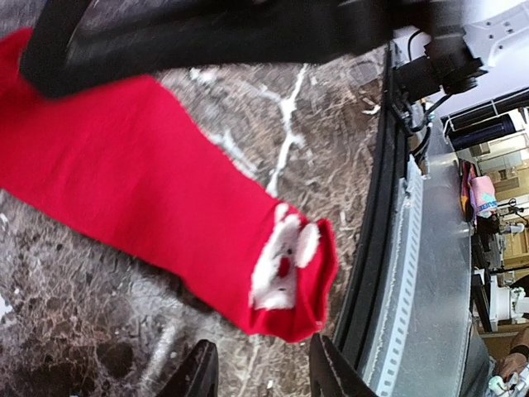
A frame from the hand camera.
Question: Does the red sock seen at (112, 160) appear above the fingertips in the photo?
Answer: Yes.

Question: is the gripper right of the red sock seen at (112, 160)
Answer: yes

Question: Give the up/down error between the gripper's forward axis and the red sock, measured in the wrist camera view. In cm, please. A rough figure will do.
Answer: The up/down offset of the red sock from the tool axis, in the gripper's own frame, is 6cm up.

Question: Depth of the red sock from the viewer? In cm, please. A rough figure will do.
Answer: In this image, the depth of the red sock is roughly 10cm.

